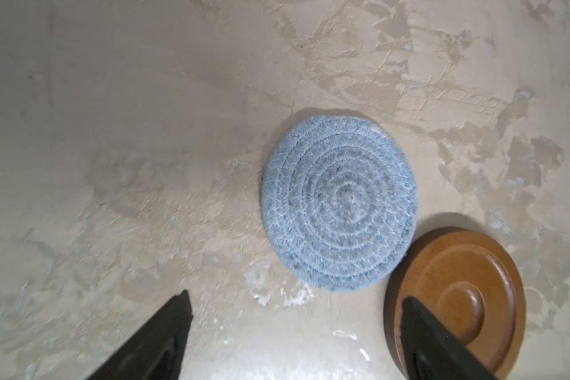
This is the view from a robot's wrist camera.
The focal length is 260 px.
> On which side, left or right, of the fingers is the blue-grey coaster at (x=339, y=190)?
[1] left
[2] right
2
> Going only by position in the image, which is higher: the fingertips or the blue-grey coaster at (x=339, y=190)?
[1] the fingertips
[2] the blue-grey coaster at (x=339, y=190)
2
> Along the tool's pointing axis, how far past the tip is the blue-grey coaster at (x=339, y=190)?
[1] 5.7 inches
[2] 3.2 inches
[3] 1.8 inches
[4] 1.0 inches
2
